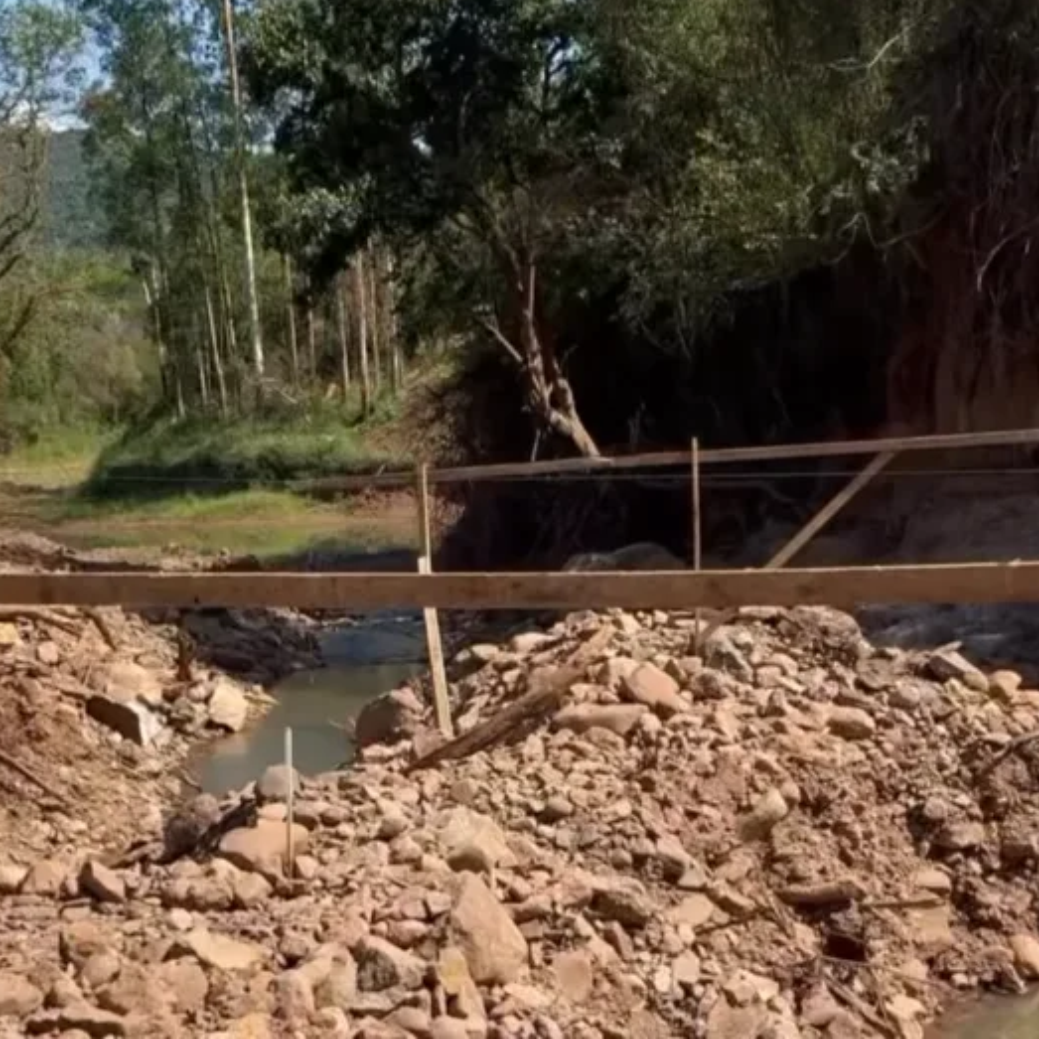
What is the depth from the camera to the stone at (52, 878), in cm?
691.8
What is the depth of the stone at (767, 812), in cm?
782.4
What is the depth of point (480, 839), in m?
6.89
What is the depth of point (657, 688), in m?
8.67
